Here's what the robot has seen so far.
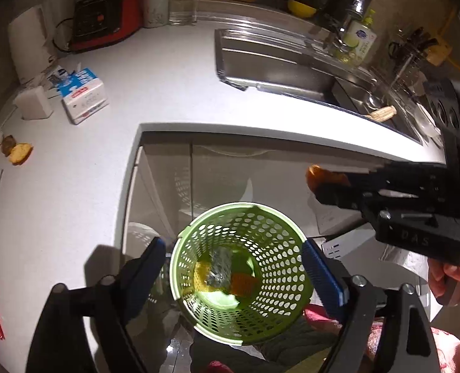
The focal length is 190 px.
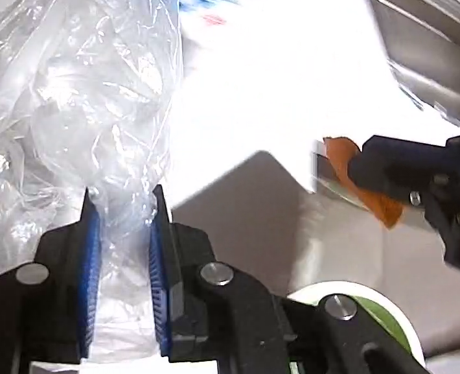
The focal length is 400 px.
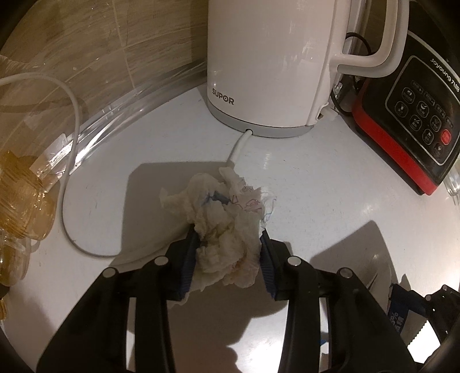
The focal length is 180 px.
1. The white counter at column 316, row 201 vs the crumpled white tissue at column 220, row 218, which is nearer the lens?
the crumpled white tissue
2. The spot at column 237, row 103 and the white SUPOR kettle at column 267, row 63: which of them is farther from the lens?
the spot at column 237, row 103
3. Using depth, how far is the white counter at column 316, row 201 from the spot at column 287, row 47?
approximately 0.129 m
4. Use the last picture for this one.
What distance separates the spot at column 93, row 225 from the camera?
approximately 0.124 m
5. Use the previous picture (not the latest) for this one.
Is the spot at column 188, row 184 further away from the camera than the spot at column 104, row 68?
yes
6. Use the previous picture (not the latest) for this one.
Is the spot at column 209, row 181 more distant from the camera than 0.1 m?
yes
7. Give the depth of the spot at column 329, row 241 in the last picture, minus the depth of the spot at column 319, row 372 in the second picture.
0.049 m
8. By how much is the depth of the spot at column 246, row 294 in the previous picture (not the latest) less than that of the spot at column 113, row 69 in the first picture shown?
0.213 m
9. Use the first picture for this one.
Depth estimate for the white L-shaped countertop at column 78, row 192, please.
approximately 0.168 m
